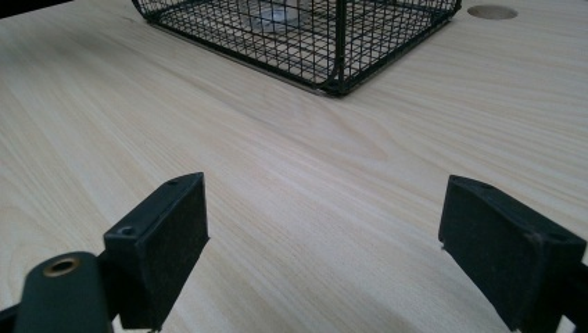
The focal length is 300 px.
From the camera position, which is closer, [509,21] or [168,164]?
[168,164]

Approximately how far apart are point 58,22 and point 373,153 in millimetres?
491

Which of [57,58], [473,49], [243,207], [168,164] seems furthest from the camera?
[57,58]

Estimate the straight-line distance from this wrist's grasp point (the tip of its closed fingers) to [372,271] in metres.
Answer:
0.050

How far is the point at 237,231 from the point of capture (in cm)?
15.1

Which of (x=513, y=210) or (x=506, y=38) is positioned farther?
(x=506, y=38)

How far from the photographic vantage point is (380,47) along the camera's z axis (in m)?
0.275

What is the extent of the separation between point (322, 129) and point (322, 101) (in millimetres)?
34

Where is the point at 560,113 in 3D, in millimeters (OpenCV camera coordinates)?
(175, -35, 195)

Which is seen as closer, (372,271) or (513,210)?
(513,210)

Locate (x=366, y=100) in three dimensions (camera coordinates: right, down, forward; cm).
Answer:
(5.5, -4.9, 22.4)

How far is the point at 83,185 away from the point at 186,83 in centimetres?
12.2

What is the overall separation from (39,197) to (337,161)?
0.179m

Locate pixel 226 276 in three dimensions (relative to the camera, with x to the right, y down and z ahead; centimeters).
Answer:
(-3.0, 4.9, 13.4)

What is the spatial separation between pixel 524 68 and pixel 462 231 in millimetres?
233

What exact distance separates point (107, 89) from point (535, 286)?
1.036ft

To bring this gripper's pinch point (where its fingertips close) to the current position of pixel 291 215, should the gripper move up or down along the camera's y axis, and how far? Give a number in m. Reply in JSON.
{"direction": "down", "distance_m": 0.019}

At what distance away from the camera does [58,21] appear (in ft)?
1.414

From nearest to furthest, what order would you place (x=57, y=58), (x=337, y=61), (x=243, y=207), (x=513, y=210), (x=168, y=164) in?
1. (x=513, y=210)
2. (x=243, y=207)
3. (x=168, y=164)
4. (x=337, y=61)
5. (x=57, y=58)

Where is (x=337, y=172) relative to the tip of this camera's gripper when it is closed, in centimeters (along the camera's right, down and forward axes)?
(1.7, -0.3, 6.1)

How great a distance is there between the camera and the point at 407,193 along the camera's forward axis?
6.26 inches

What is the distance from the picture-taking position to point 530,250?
0.202 feet

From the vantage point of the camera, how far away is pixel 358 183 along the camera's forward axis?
167mm

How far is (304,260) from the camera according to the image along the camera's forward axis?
0.136 m

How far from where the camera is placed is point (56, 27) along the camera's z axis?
41.1 centimetres

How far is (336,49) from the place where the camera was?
0.673 ft

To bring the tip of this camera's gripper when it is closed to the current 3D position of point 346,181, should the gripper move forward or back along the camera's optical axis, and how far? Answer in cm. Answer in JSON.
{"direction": "forward", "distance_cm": 5.6}
